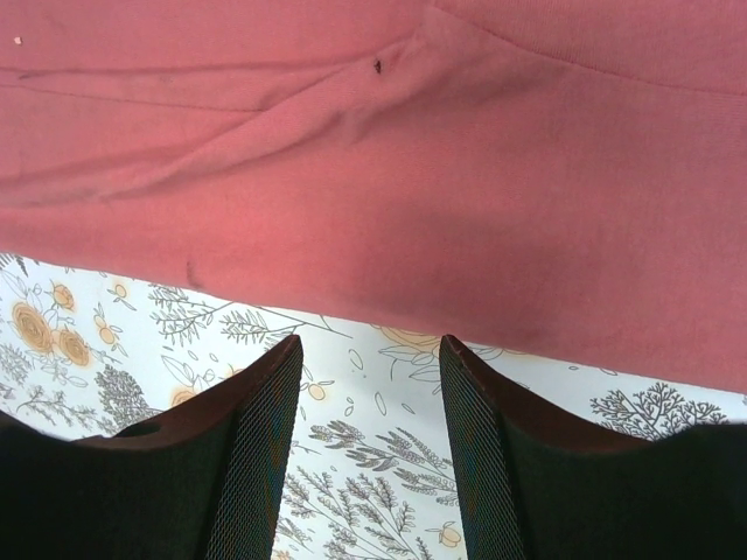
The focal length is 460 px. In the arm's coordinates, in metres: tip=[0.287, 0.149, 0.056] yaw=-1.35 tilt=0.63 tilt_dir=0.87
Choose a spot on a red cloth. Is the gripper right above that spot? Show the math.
Red cloth: at (511, 174)
Spot straight below the gripper: (414, 296)
Error right in the picture ≈ 0.033 m
Error up in the picture ≈ 0.051 m
Picture right, in the arm's axes = (cos(yaw), sin(yaw)) = (cos(-1.35), sin(-1.35)) = (0.219, -0.976)
Picture up, in the arm's axes = (-sin(yaw), cos(yaw)) = (0.976, 0.219)
Move = error right · picture right + error up · picture up = 0.033 · (0.219, -0.976) + 0.051 · (0.976, 0.219) = (0.057, -0.021) m
Goal = tip + move = (0.287, 0.149) + (0.057, -0.021) = (0.344, 0.128) m
Distance to move = √(0.057² + (-0.021)²) = 0.061 m
Lined up (within 0.02 m)? 0.061 ≥ 0.02, so no
